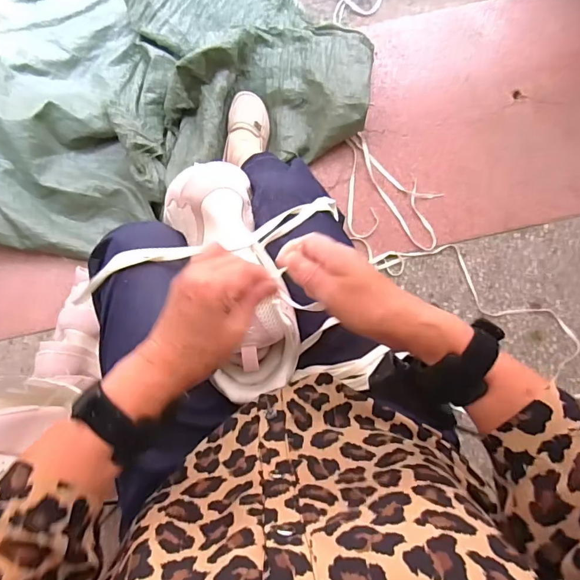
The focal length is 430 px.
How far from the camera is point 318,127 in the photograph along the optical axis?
34.87 inches

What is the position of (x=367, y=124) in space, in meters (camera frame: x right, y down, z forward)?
(0.167, -0.356, 0.926)

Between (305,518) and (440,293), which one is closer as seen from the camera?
(305,518)

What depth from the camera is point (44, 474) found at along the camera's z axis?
0.855 feet

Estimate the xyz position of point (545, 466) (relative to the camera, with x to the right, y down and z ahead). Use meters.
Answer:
(0.159, 0.110, 0.273)

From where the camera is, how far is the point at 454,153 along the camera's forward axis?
3.080ft

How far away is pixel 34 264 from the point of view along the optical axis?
0.89 metres

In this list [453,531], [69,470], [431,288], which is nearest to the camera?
[453,531]

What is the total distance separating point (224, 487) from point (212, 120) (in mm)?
696

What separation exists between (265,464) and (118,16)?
1.02 m

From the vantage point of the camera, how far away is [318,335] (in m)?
0.44

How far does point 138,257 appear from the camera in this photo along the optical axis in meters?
0.43

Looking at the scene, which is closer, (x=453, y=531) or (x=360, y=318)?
(x=453, y=531)

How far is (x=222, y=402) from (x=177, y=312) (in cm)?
17.3

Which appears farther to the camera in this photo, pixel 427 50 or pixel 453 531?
pixel 427 50

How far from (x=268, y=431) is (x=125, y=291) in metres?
0.20

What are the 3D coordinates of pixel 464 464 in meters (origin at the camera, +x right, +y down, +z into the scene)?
(0.158, 0.158, 0.396)

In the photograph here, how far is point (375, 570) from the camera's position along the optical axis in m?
0.20

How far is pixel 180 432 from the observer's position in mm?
422

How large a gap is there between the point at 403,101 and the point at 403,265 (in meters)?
0.35

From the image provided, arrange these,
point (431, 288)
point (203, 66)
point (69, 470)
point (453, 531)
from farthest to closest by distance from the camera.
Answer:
1. point (431, 288)
2. point (203, 66)
3. point (69, 470)
4. point (453, 531)

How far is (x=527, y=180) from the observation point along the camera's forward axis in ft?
3.07

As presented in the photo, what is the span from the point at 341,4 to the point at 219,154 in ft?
1.53
